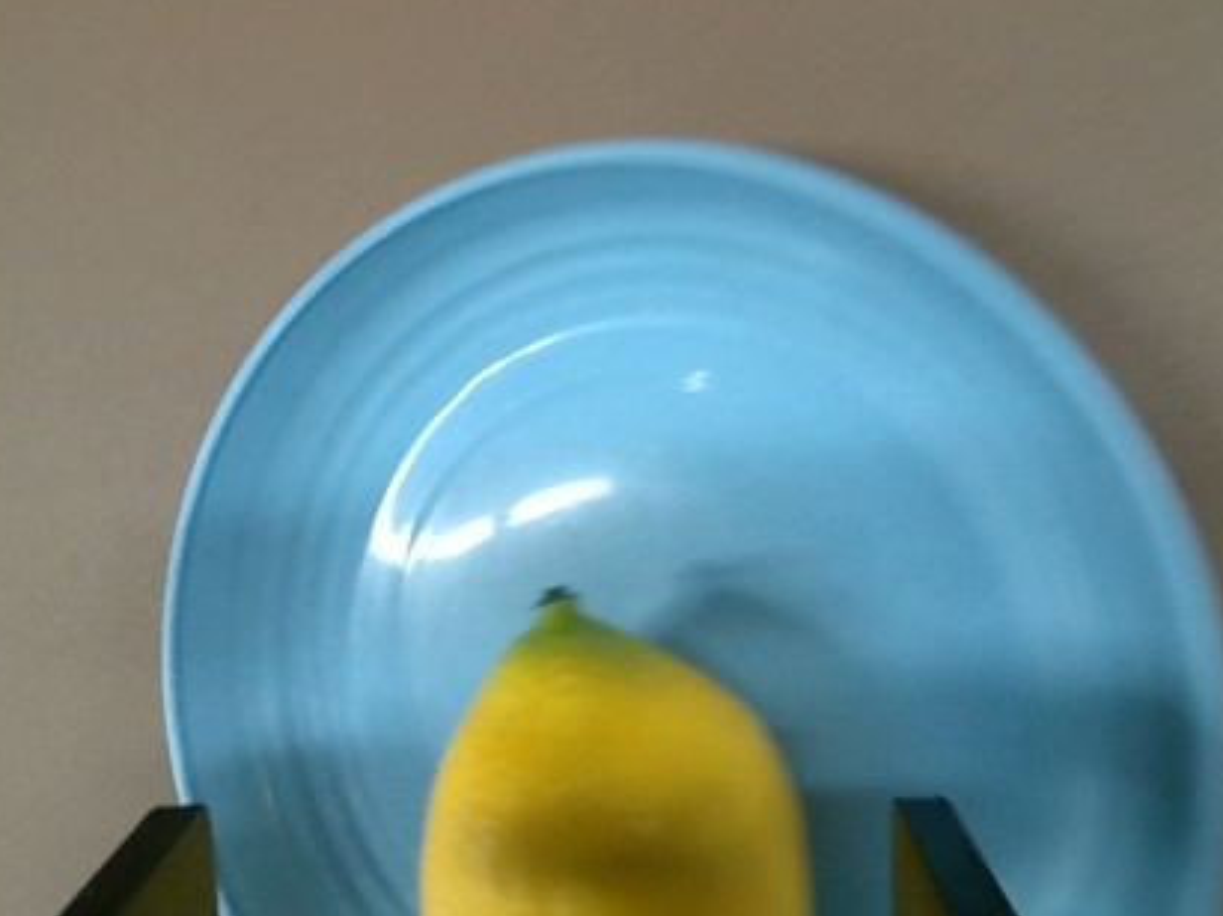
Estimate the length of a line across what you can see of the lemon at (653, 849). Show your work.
Real span ≈ 6.2 cm
Endpoints: (424, 849), (807, 849)
Span in the image = 807 - 424 = 383 px
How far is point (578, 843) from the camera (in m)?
0.170
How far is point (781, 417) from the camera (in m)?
0.205
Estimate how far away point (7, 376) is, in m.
0.287
